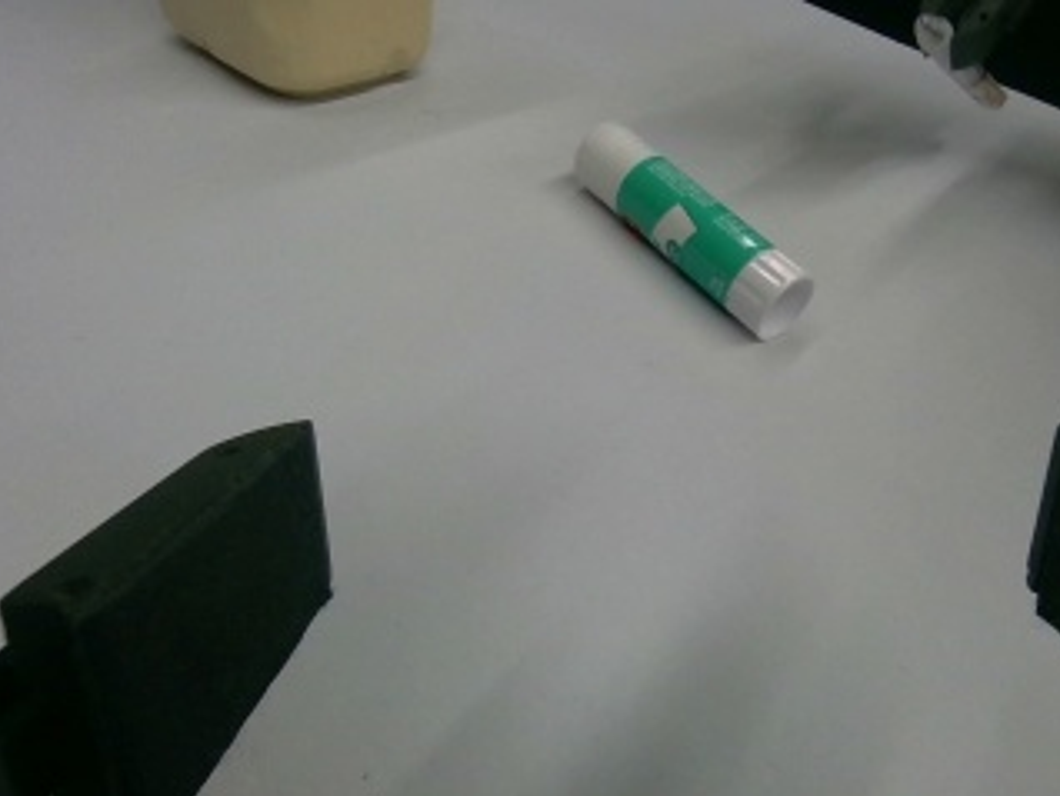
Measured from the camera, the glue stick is 23.1 cm away.
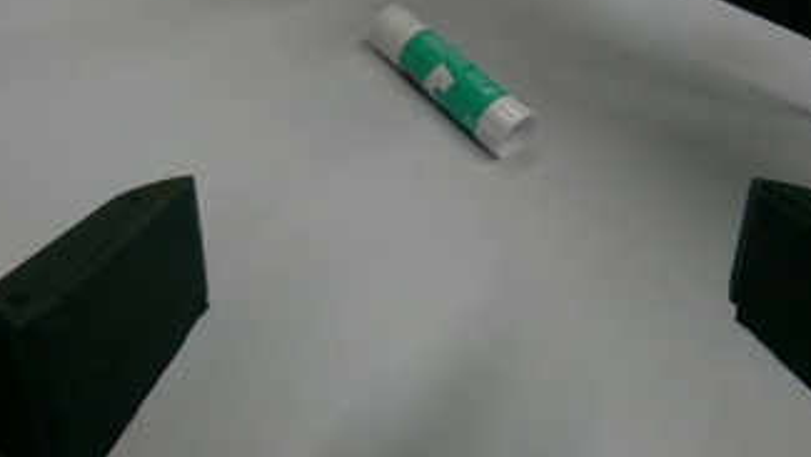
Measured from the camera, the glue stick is 24.8 cm away.
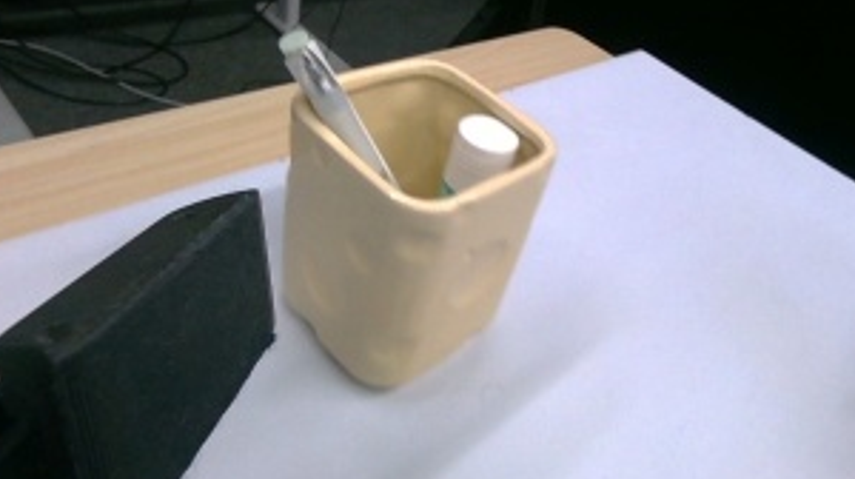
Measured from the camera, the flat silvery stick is 21.8 cm away.
